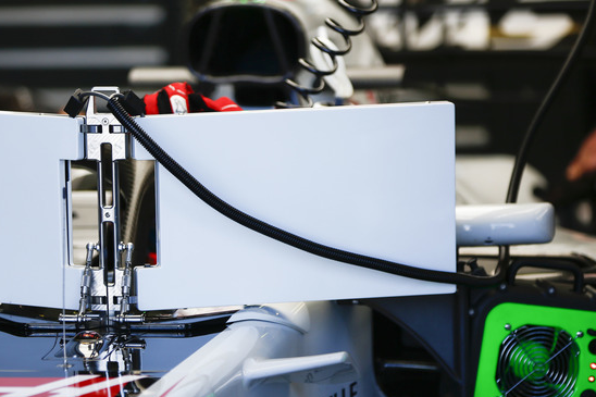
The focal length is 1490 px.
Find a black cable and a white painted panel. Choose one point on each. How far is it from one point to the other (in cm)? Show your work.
Black cable: at (280, 232), depth: about 284.4 cm
White painted panel: at (303, 198), depth: about 288.1 cm
Gap across the image: about 8.2 cm
Depth gap = 288.1 - 284.4 = 3.7 cm
Straight-line distance = sqrt(gap across the image^2 + depth gap^2) = sqrt(8.2^2 + 3.7^2) = 9.0 cm
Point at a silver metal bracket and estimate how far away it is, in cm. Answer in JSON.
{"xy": [110, 250], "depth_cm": 289.2}
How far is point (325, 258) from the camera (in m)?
2.891
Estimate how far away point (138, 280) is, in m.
2.897
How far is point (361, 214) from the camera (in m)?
2.889
